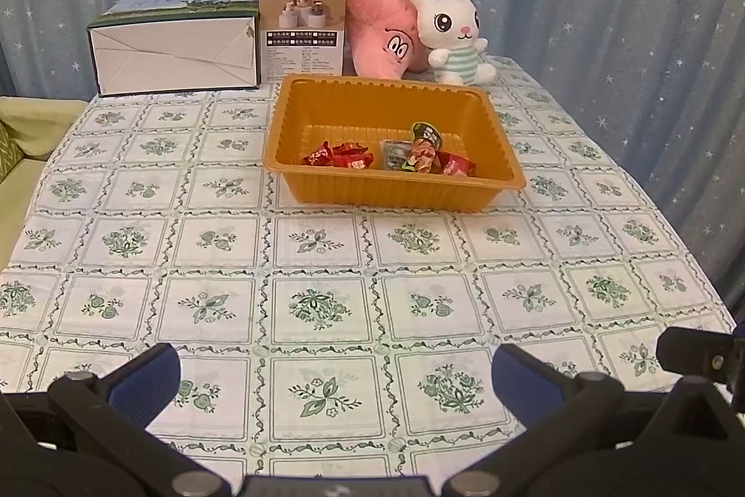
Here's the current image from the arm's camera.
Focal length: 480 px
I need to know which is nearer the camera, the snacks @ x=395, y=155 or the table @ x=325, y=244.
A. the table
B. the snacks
A. the table
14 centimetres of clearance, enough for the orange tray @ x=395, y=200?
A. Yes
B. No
B. No
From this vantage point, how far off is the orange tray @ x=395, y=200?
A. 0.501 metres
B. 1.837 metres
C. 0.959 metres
A. 0.501 metres
